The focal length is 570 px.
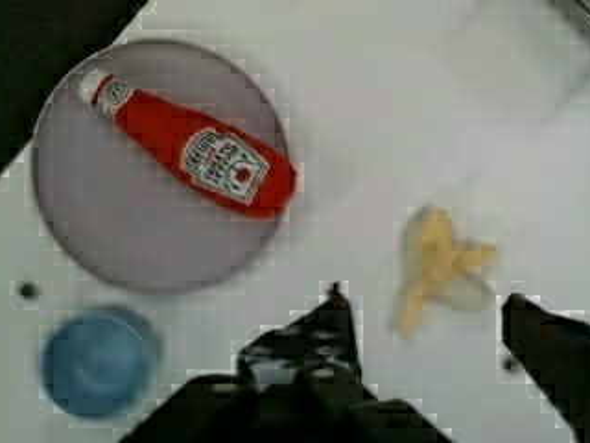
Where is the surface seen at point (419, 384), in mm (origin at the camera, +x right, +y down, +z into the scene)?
(123, 161, 560)

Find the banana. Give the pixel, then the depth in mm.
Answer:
[436, 264], 562 mm

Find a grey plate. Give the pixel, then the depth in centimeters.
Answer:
(94, 229), 55.9 centimeters

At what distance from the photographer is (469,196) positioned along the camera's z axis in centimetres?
56.2

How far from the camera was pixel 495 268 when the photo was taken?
1.841 ft

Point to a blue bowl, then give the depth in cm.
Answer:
(94, 360), 55.9 cm

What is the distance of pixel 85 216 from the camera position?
1.835 ft

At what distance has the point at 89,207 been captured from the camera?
560 mm

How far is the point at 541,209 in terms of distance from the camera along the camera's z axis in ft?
1.84

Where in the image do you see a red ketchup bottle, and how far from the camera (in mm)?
(198, 157), 511 mm

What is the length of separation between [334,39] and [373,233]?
0.20 meters

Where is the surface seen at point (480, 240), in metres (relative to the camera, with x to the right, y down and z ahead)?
(0.185, 0.019, 0.562)

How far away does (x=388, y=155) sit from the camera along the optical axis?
56.4 cm

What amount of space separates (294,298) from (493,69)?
30.5cm

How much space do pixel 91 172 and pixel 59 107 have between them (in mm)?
66

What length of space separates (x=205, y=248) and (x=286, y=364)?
0.45 m

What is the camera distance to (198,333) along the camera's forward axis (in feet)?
1.86

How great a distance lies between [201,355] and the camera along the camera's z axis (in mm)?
564
